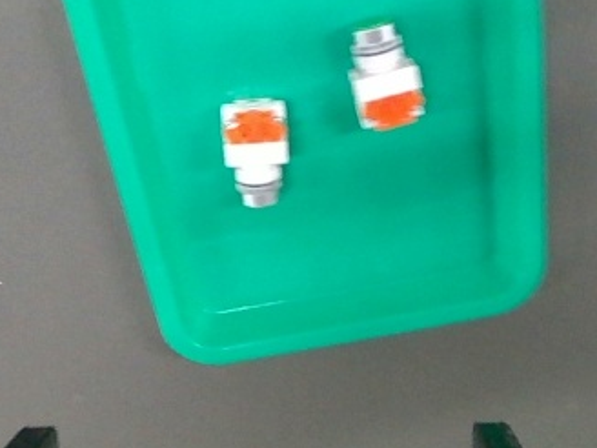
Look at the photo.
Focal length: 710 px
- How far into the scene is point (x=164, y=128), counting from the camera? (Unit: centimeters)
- 44.4 cm.
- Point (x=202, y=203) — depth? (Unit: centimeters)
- 46.8 cm.
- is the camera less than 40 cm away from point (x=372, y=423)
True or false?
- False.
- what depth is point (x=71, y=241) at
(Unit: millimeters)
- 475 mm.
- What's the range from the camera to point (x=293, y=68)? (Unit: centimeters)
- 43.3 cm.
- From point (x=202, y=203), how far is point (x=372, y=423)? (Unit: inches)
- 9.1 in.
